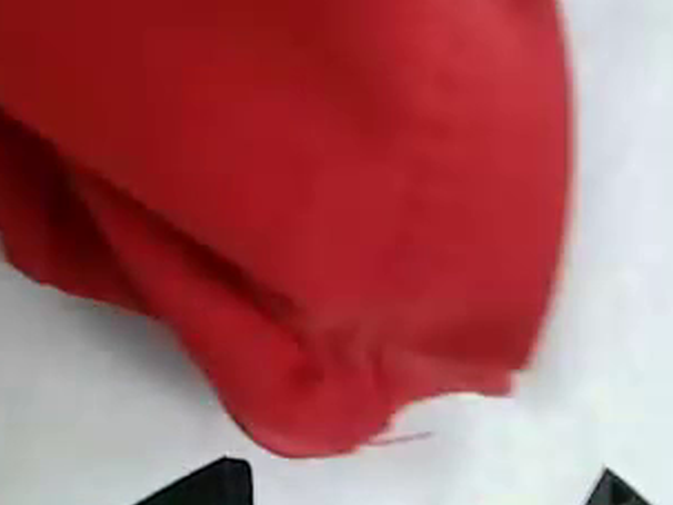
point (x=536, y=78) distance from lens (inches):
5.0
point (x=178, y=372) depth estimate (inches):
5.2
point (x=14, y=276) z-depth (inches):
5.0
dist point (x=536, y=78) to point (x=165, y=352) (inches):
2.3
